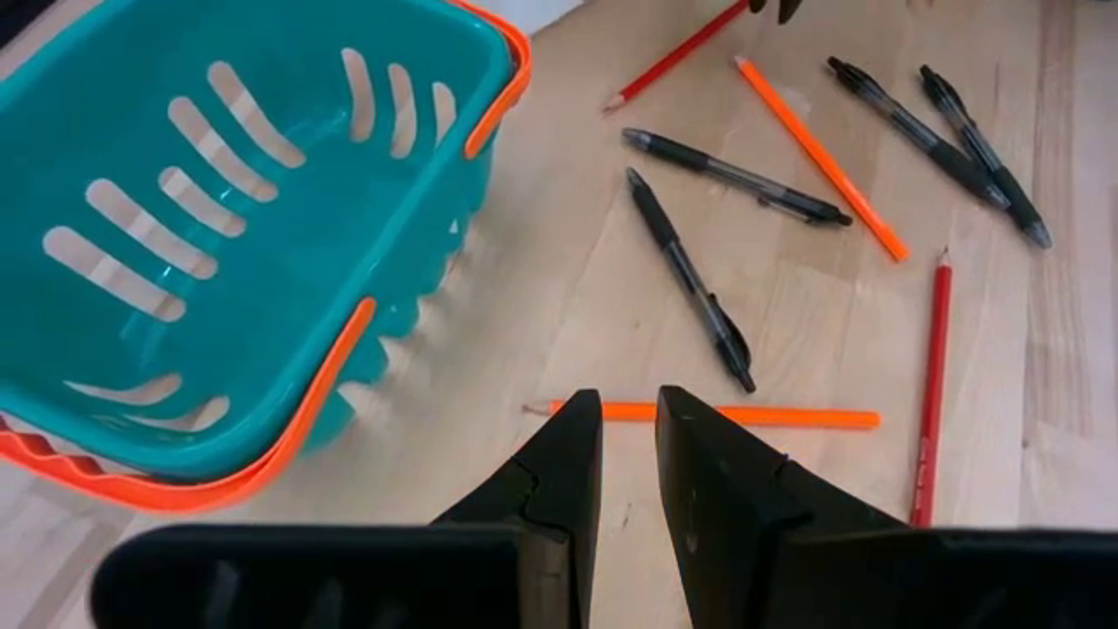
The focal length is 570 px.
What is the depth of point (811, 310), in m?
0.300
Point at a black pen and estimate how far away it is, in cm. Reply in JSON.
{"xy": [727, 338], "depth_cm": 28.5}
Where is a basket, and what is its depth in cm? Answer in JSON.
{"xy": [241, 201], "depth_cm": 30.3}
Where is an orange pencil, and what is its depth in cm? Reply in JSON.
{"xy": [771, 96], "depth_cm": 35.5}
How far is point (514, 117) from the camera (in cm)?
34.2
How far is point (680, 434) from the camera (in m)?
0.086
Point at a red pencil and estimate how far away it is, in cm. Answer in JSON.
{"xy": [940, 297], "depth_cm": 30.4}
